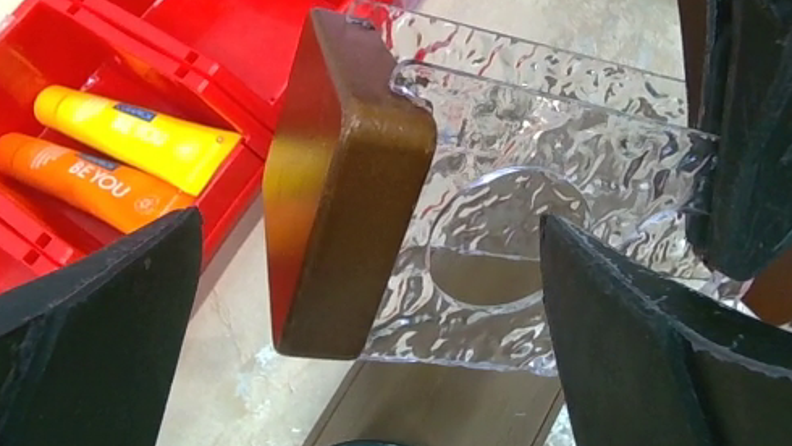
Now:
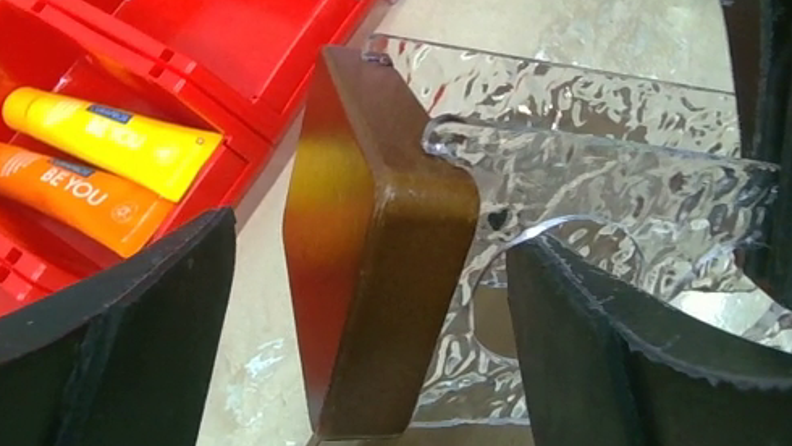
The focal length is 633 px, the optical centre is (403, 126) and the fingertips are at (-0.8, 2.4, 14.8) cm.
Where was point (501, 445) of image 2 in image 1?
[499, 435]
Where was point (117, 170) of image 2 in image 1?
[140, 165]
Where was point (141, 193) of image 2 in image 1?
[162, 186]
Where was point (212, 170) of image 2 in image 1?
[230, 167]
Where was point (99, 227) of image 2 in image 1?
[122, 217]
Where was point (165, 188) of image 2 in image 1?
[185, 183]
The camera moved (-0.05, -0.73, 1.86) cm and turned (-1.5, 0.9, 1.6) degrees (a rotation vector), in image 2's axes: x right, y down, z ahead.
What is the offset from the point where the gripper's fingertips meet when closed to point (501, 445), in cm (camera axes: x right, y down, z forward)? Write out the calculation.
Same point in image 1: (499, 435)
Lens distortion: small
Without the rotation = (499, 435) rotated by (1.5, -0.9, -1.6) degrees = (496, 411)
Disparity in y = 411 − 445 = -34 px
Pixels from centre = 411 − 126 = 285 px
Depth = (focal length × move down − pixels from centre × move ahead) / disparity = (633 × (-0.73) − 285 × 1.86) / (-34) = (-462.09 − 530.1) / (-34) = -992.19 / (-34) = 29.2 cm
Right of the camera ≈ 4.6 cm
Down from the camera ≈ 14.9 cm
From the fingertips = (right, down, depth) − fingertips = (4.6, 14.9, 29.2) − (-0.8, 2.4, 14.8) = (5.4, 12.5, 14.4) cm
If I closed now, would that point be between the fingertips? no
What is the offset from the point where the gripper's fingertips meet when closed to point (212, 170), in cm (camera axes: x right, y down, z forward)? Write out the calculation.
Same point in image 1: (230, 167)
Lens distortion: small
Without the rotation = (230, 167) rotated by (1.5, -0.9, -1.6) degrees = (221, 155)
Disparity in y = 155 − 170 = -15 px
Pixels from centre = 155 − 126 = 29 px
Depth = (focal length × move down − pixels from centre × move ahead) / disparity = (633 × (-0.73) − 29 × 1.86) / (-15) = (-462.09 − 53.94) / (-15) = -516.03 / (-15) = 34.4 cm
Right of the camera = (x − centre x) × depth / focal length = (212 − 403) × 34.4 / 633 = -10.4 cm
Down from the camera = (y − centre y) × depth / focal length = (170 − 126) × 34.4 / 633 = 2.4 cm
From the fingertips = (right, down, depth) − fingertips = (-10.4, 2.4, 34.4) − (-0.8, 2.4, 14.8) = (-9.6, 0.0, 19.6) cm
If I closed now, would that point be between the fingertips? no
